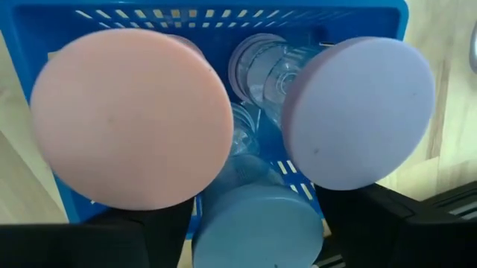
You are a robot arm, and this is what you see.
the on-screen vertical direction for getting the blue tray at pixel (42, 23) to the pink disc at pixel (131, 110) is down
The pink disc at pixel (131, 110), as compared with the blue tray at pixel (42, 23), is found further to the right in the image.
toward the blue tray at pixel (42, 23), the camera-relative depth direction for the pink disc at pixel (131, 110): farther
